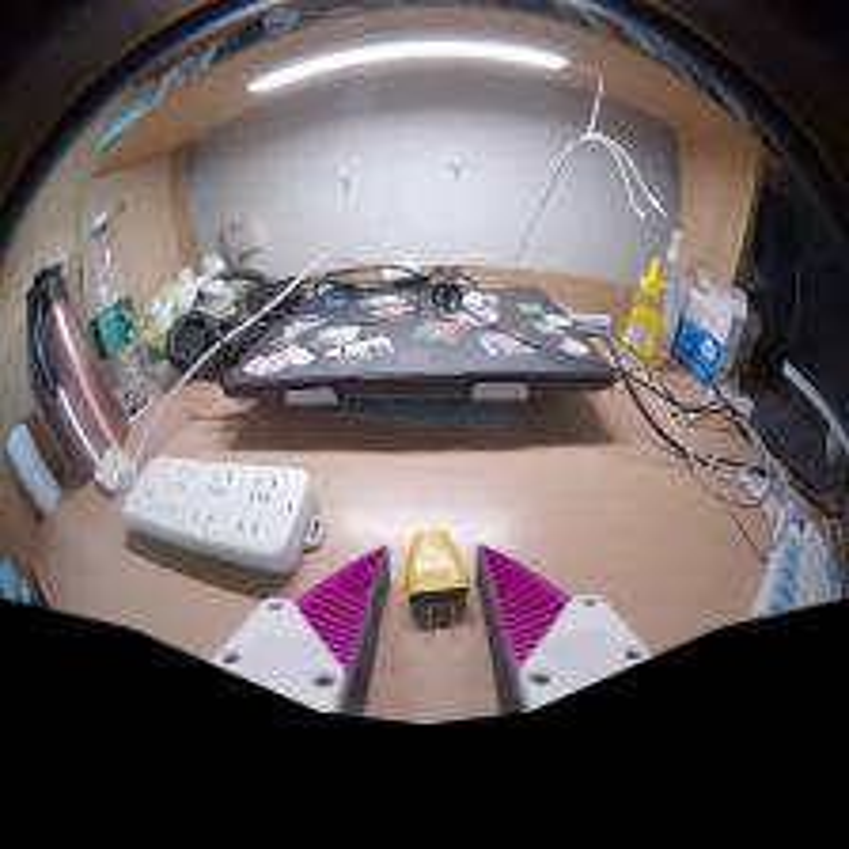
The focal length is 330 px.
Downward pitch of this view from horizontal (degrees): 40
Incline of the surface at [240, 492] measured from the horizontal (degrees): 0
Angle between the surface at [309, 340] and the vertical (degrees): 90
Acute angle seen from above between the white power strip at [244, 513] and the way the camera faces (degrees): 86
